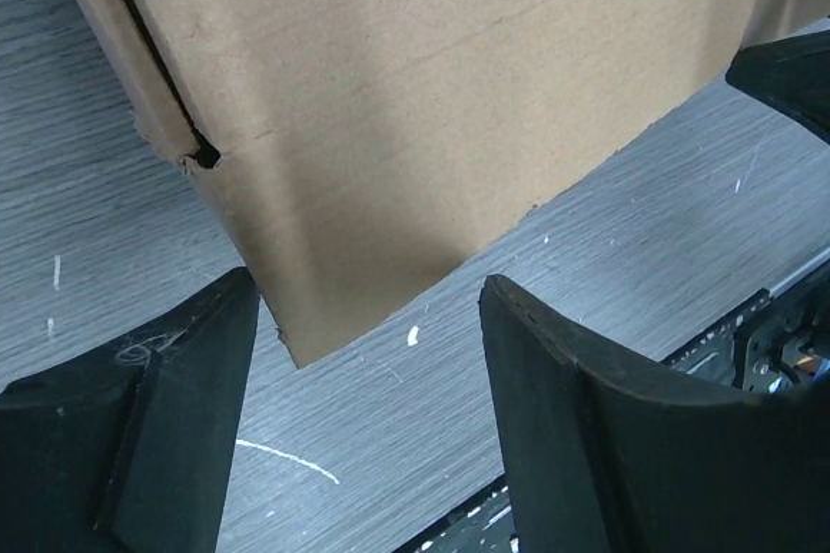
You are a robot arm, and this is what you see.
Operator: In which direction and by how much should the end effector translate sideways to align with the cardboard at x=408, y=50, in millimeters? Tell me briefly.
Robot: Taken left-right from the claw, the cardboard at x=408, y=50 is located 10 millimeters to the right.
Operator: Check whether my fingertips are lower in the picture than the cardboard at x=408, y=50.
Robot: Yes.
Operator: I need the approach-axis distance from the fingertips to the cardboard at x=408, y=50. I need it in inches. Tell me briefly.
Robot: The along-axis distance from the fingertips to the cardboard at x=408, y=50 works out to 1.0 inches.
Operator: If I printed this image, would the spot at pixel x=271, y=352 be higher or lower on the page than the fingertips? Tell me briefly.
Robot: In the image, the spot at pixel x=271, y=352 appears lower than the fingertips.
